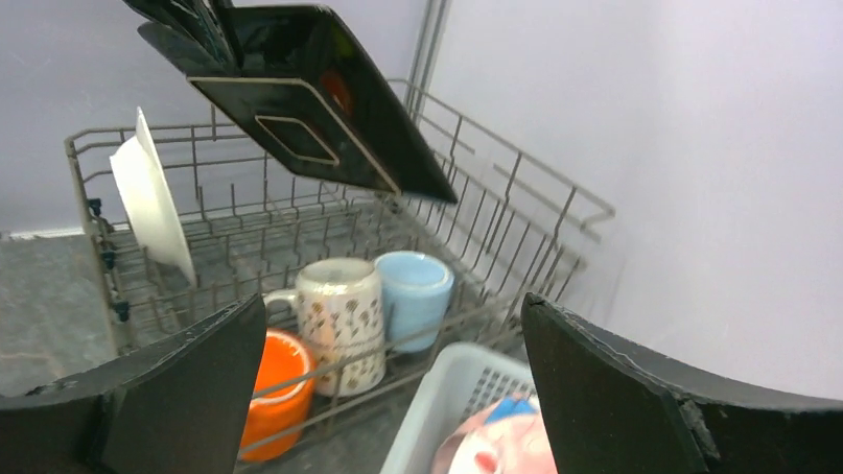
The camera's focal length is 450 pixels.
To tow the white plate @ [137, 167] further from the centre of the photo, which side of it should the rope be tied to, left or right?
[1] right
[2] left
[2]
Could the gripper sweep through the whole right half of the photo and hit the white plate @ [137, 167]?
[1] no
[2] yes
[1]
